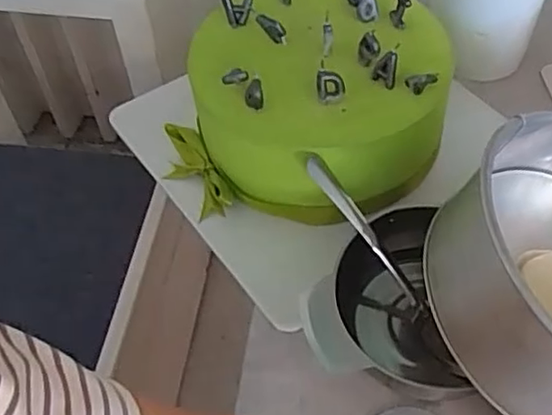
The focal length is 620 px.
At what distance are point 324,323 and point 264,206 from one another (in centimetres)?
12.3

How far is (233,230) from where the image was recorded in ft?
1.56

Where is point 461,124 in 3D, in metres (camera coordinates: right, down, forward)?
(0.206, -0.092, 0.673)

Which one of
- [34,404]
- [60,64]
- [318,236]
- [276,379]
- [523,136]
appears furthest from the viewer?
[60,64]

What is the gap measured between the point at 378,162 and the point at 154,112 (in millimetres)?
213

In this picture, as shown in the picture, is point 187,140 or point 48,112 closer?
point 187,140

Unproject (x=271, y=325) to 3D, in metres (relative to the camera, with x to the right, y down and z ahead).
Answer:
(-0.002, 0.078, 0.429)

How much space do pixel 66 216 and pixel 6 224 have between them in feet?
0.21

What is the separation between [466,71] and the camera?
1.804 ft

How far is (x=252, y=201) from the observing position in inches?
18.58

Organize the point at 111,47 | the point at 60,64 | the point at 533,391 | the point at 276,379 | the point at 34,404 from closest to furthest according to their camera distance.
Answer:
the point at 34,404
the point at 533,391
the point at 276,379
the point at 111,47
the point at 60,64

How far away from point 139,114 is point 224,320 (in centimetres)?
46.2

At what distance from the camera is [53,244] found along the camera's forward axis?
28.38 inches

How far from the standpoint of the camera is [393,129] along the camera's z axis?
1.345 ft

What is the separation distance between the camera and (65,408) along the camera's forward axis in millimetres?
282

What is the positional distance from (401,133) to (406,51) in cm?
8.7

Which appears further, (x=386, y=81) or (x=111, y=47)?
(x=111, y=47)

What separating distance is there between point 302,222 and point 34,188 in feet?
1.35

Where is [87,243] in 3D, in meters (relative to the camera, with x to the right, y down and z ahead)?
(-0.202, 0.037, 0.718)

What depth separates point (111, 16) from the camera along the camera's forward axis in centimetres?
61.3

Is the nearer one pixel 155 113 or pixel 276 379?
pixel 276 379

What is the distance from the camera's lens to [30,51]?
3.508 ft

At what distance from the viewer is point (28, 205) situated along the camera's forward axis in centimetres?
74.9
